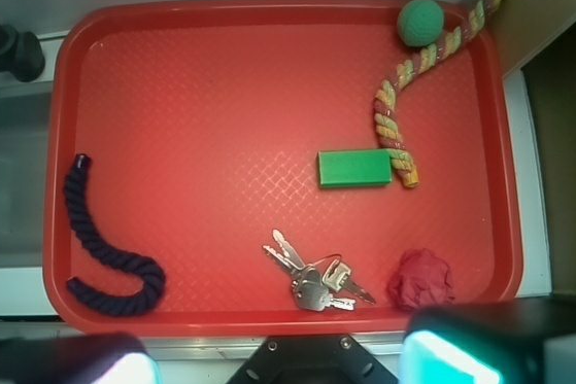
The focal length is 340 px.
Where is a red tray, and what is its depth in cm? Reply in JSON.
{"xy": [197, 138], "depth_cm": 30.4}
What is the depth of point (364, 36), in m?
0.315
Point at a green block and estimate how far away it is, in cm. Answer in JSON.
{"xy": [354, 169], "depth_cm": 29.3}
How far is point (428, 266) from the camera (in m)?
0.263
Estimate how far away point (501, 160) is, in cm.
29.3
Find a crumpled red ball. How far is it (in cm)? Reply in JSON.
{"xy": [419, 279], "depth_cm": 26.1}
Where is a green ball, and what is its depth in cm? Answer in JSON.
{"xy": [419, 22], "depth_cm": 28.6}
